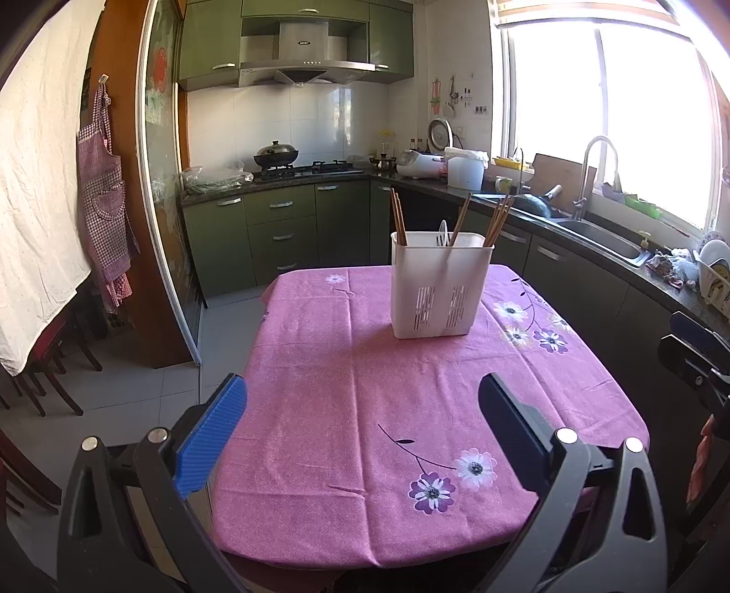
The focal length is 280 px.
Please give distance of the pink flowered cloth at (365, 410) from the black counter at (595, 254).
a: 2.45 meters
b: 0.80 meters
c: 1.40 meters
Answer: b
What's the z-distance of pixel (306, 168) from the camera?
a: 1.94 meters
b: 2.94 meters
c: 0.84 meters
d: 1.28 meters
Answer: a
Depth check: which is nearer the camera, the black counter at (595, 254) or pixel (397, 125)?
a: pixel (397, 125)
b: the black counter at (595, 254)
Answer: b
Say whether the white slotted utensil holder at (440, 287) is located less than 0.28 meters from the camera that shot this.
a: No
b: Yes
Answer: a
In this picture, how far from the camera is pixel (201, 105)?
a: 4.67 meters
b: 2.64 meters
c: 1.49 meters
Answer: c
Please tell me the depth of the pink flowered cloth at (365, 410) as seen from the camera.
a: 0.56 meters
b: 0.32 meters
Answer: b
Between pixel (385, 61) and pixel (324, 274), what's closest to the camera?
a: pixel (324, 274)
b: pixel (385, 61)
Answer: a
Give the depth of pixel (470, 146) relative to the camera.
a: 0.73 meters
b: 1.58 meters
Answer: b
